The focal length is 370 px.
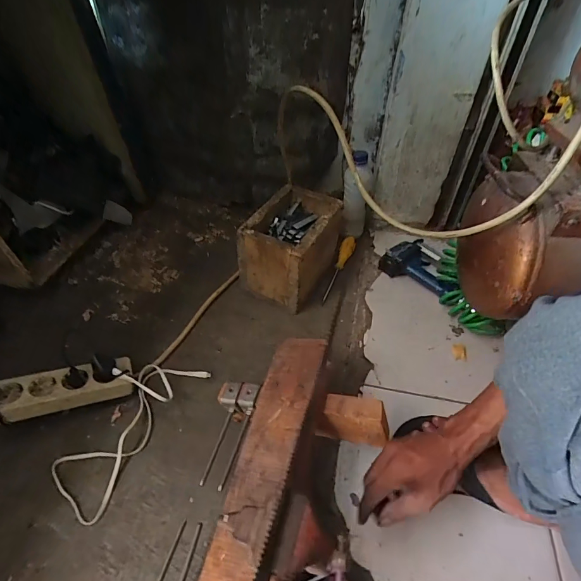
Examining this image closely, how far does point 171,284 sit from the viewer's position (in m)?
0.808

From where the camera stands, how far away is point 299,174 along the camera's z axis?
98.3 cm

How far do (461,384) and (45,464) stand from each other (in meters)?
0.692

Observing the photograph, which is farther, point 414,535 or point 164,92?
point 164,92

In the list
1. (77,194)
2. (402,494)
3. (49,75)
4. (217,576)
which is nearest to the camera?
(217,576)

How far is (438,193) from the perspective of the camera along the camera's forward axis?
0.897 metres

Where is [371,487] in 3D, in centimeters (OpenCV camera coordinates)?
(9.9, 24.0, 44.8)

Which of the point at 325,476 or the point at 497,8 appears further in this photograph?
the point at 497,8

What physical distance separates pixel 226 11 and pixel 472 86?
498 mm

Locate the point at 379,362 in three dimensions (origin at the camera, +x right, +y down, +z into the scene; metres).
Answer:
(0.166, 0.136, 0.686)

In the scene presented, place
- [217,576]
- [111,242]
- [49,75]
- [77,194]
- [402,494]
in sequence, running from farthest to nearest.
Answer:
[111,242] → [77,194] → [49,75] → [402,494] → [217,576]

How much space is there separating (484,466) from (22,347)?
812mm

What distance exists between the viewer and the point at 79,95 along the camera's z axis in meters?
0.757

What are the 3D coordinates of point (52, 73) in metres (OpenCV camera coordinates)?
(-0.464, -0.423, 0.714)

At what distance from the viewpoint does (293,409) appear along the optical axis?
18.79 inches

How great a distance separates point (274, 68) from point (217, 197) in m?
0.363

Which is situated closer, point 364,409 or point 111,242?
point 364,409

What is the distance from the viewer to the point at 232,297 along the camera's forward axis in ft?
2.543

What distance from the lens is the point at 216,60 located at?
74.9 centimetres

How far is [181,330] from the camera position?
734mm

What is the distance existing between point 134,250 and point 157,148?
0.270 meters

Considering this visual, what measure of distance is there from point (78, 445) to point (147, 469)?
12.3cm

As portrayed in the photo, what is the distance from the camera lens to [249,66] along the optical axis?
742 millimetres
